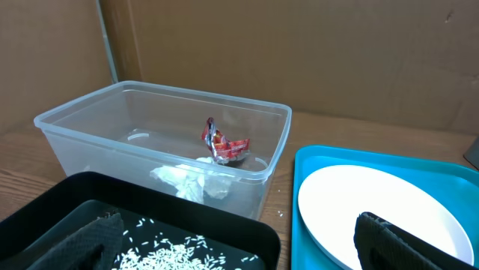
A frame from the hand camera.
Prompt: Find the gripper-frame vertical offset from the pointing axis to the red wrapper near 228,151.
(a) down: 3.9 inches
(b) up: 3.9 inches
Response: a

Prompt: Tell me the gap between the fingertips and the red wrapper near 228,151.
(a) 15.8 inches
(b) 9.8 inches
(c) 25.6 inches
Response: b

